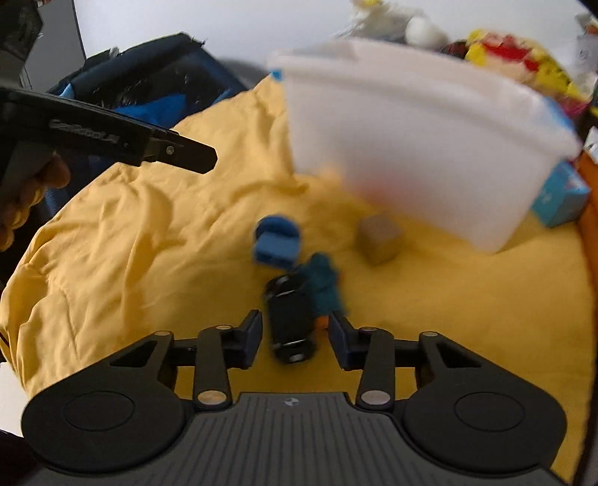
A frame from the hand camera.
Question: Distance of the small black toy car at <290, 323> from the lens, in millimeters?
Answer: around 172 millimetres

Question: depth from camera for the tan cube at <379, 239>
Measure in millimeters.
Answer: around 209 millimetres

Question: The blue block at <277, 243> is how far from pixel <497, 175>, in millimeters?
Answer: around 182 millimetres

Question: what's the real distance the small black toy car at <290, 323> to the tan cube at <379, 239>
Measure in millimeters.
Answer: around 95 millimetres

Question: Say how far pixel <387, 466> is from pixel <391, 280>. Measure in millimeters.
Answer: around 187 millimetres

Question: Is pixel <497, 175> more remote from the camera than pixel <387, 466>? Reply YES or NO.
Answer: YES

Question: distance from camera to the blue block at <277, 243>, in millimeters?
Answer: around 208 millimetres

